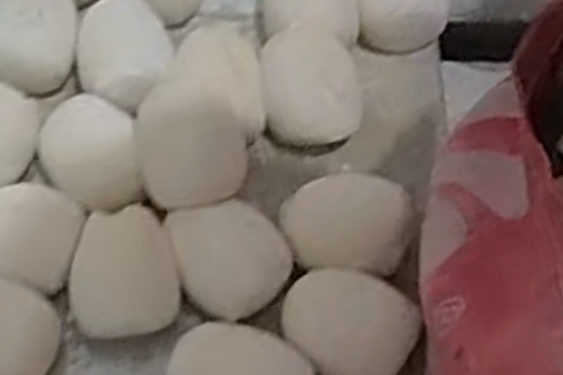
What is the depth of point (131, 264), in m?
0.437
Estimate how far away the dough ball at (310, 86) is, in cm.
50.3
